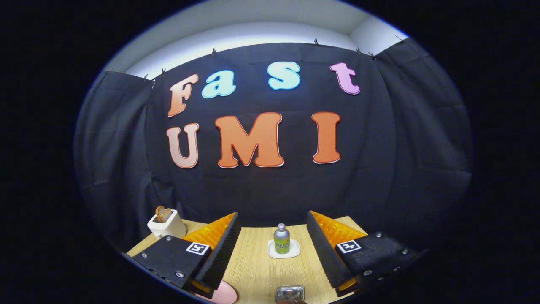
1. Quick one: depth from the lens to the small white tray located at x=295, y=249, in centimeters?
46.9 centimeters
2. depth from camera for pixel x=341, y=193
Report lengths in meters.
0.747 meters
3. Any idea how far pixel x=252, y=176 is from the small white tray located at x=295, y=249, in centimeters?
48.3 centimeters
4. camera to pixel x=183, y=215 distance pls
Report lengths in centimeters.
87.3 centimeters
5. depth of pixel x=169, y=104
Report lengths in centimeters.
69.7 centimeters
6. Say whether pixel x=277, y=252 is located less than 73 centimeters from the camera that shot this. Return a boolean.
true
